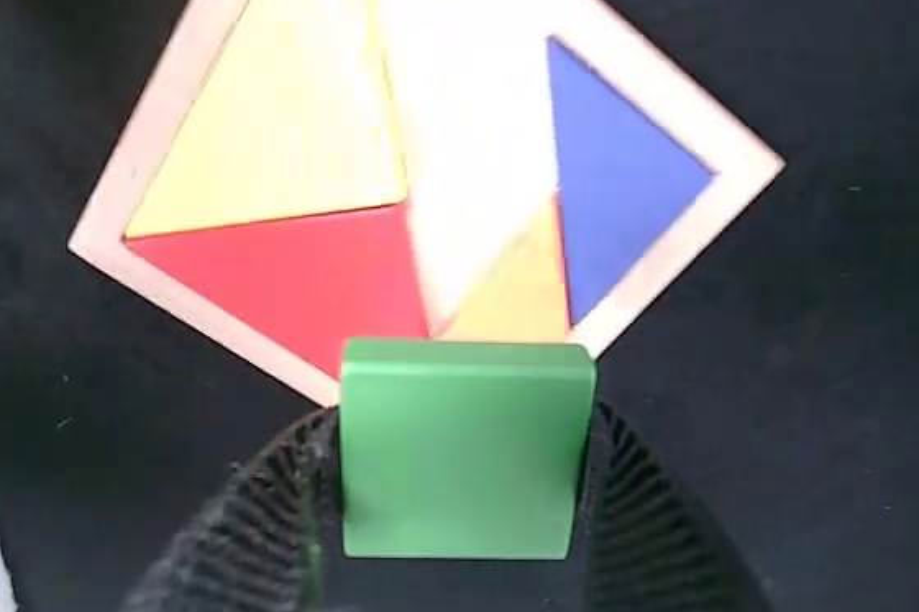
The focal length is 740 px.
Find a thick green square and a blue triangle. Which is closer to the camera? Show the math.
Thick green square: pixel (461, 450), depth ≈ 11.9 cm
Blue triangle: pixel (609, 171), depth ≈ 16.9 cm
Compare the depths: 11.9 < 16.9
Closer: thick green square
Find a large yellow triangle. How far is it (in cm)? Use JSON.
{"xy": [281, 105], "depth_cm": 16.5}
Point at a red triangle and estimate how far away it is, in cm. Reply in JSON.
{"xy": [281, 271], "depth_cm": 18.4}
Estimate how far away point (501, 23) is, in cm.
15.9
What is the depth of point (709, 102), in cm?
16.2
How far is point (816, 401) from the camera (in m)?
0.20
